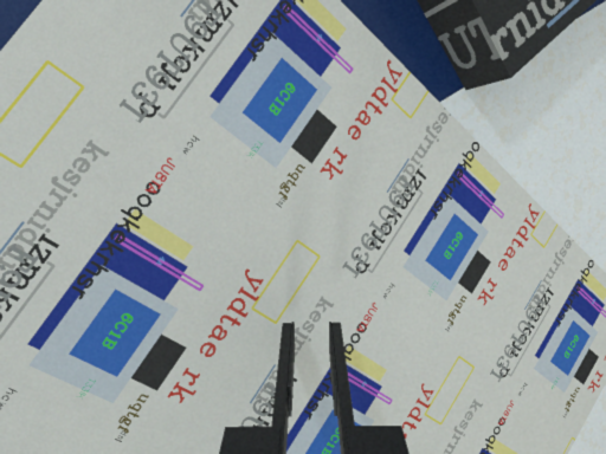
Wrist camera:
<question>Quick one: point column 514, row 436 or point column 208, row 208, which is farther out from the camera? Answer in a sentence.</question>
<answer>In terms of distance to the camera, between point column 208, row 208 and point column 514, row 436 the larger belongs to point column 514, row 436.</answer>
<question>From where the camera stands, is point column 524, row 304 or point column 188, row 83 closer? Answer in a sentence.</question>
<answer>Between point column 524, row 304 and point column 188, row 83, the one more in the foreground is point column 188, row 83.</answer>
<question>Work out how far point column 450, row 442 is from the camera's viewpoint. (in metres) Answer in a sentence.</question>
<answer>Measured from the camera, point column 450, row 442 is 0.193 m away.</answer>
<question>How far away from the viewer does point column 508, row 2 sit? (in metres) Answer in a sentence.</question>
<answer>Seen from the camera, point column 508, row 2 lies at a depth of 0.149 m.</answer>
